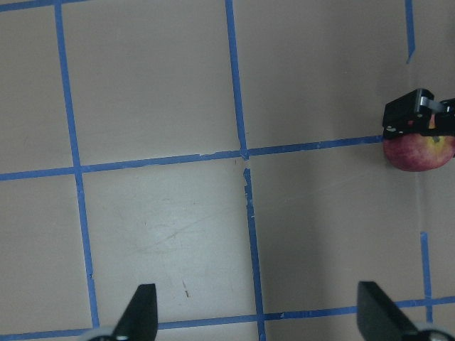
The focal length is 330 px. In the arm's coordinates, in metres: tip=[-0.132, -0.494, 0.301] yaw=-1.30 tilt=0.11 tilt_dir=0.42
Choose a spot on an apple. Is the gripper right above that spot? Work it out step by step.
Apple: at (409, 152)
Spot straight below the gripper: (243, 210)
Error right in the image ≈ 0.203 m
Error up in the image ≈ 0.074 m
Image right, in the arm's axes = (cos(yaw), sin(yaw)) = (cos(-1.30), sin(-1.30)) = (0.267, -0.964)
Image up, in the arm's axes = (-sin(yaw), cos(yaw)) = (0.964, 0.267)
Move = error right * image right + error up * image up = 0.203 * (0.267, -0.964) + 0.074 * (0.964, 0.267) = (0.126, -0.176) m
New position = tip + move = (-0.132, -0.494) + (0.126, -0.176) = (-0.006, -0.670) m
Length of the move = sqrt(0.126^2 + (-0.176)^2) = 0.216 m
Lined up (within 0.02 m)? 0.216 >= 0.02, so no
